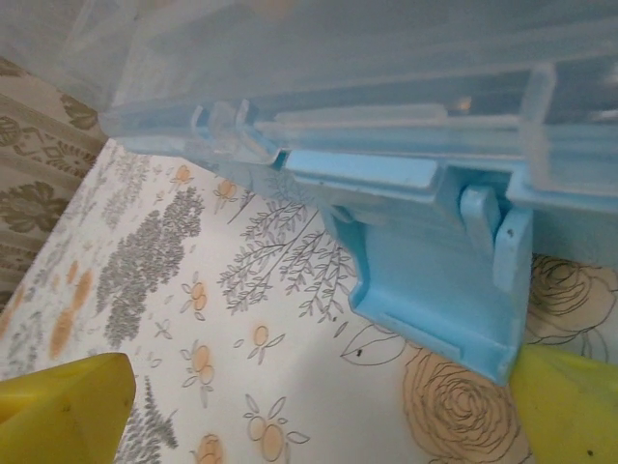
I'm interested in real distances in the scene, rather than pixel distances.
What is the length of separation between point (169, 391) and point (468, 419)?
15.2 cm

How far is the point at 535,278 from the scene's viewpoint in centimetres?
10.6

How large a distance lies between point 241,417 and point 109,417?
8.3cm

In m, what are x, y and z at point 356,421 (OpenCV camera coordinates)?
(0.015, 0.064, 0.127)

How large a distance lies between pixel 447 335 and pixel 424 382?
0.027 metres

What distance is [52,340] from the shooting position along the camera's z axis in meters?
0.319

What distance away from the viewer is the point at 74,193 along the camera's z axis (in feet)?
1.395

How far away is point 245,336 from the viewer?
0.566 ft

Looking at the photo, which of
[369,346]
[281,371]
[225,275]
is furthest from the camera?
[225,275]

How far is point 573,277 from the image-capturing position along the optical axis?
10.1cm

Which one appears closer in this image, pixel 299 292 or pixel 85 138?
pixel 299 292

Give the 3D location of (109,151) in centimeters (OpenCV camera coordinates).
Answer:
(-20.3, -8.1, 37.5)

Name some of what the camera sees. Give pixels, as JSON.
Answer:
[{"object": "latch", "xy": [439, 291]}]

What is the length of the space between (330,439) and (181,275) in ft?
0.437

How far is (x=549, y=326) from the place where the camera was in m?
0.101

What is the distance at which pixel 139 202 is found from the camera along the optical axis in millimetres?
292

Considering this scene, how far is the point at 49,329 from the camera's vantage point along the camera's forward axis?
1.082 ft

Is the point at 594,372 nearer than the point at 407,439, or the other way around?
the point at 594,372
